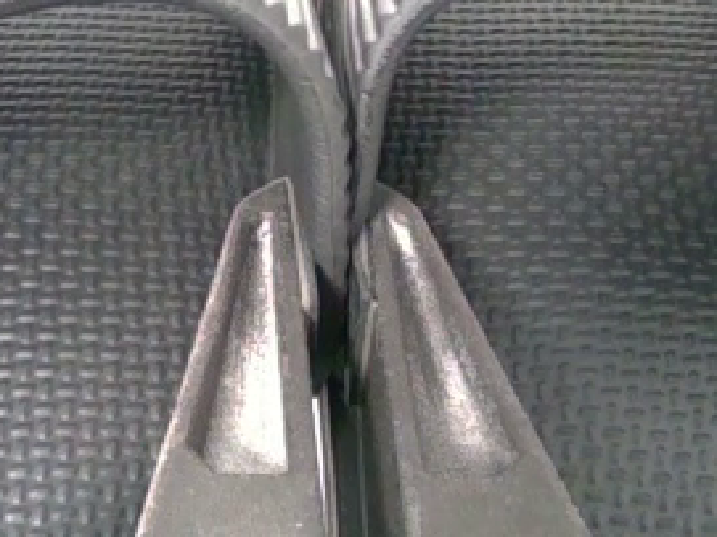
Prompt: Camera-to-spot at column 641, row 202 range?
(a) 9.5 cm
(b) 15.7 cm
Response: b

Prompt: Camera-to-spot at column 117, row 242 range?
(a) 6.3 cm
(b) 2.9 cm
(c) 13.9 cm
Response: c

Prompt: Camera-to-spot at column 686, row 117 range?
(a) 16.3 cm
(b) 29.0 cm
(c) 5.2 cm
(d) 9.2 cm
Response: a

